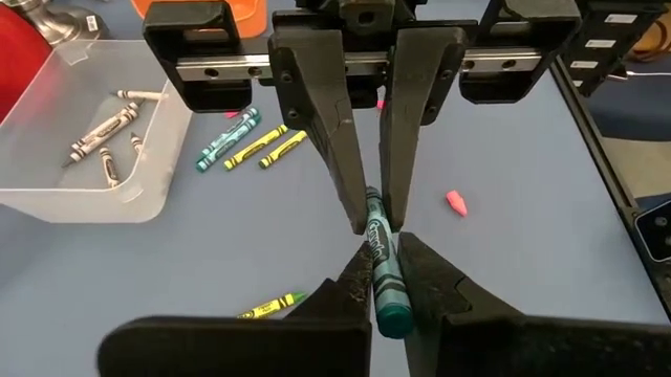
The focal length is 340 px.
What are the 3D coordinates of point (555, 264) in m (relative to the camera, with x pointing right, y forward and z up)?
(0.189, 0.293, -0.063)

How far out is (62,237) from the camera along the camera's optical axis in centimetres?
29.8

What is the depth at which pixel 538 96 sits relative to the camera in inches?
16.04

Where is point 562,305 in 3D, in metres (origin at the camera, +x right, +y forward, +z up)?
(0.183, 0.275, -0.093)

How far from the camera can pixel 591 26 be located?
54.5cm

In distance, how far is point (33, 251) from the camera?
0.290 metres

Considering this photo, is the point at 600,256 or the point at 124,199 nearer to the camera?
the point at 124,199

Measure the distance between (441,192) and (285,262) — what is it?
6.41 inches

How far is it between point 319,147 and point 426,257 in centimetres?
8.6

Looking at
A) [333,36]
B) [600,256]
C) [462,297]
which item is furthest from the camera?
[600,256]

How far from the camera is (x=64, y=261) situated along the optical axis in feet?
0.939

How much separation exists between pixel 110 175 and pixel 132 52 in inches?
5.21

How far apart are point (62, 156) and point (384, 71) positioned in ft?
1.115

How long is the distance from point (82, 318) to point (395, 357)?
9.61 inches

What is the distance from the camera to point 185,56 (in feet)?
0.498

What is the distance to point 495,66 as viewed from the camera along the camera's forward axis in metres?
0.162

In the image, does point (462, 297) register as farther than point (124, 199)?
No

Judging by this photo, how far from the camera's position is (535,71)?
166 millimetres

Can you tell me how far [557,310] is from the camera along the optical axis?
0.273 meters

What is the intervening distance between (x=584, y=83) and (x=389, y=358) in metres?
0.668

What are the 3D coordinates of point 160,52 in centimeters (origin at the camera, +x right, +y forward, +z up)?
(-7.6, 14.4, 6.0)

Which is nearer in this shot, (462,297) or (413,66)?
(462,297)

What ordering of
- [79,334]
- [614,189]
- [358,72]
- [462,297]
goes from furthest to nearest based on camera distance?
[614,189] > [79,334] > [358,72] > [462,297]
